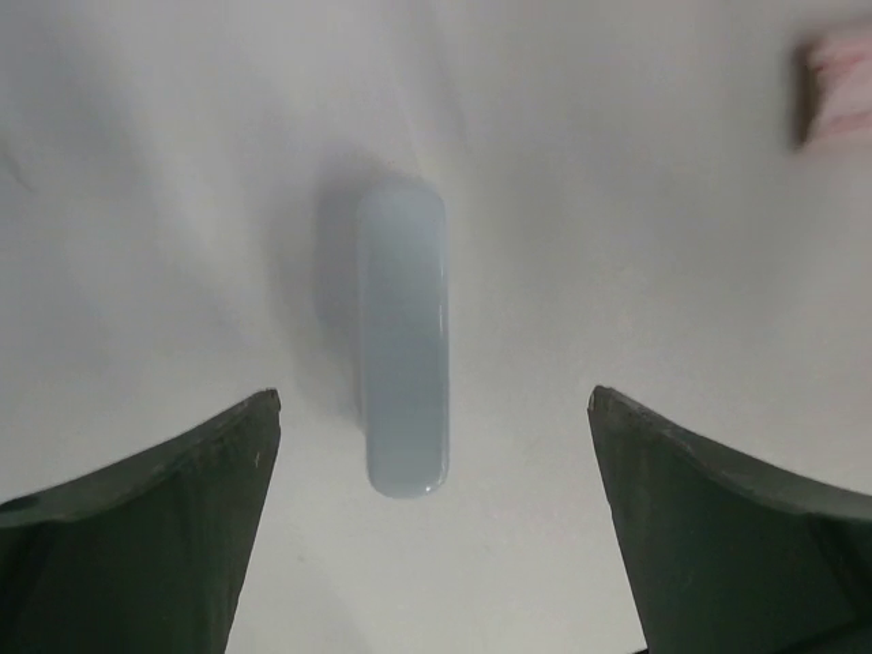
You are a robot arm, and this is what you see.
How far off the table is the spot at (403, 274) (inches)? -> Its height is 1.9 in.
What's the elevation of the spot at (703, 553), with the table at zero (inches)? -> Its height is 5.5 in.
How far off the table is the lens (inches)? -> It's 8.3 in up.
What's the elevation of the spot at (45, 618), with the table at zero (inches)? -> Its height is 6.0 in.
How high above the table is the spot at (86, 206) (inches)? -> It's 0.0 in up.
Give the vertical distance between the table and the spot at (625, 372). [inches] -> Its height is 0.0 in.
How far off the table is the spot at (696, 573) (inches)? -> It's 5.5 in up.
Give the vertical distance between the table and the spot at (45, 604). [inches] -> It's 6.0 in up.
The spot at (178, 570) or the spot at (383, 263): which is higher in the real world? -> It's the spot at (178, 570).
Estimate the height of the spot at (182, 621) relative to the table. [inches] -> It's 5.1 in up.
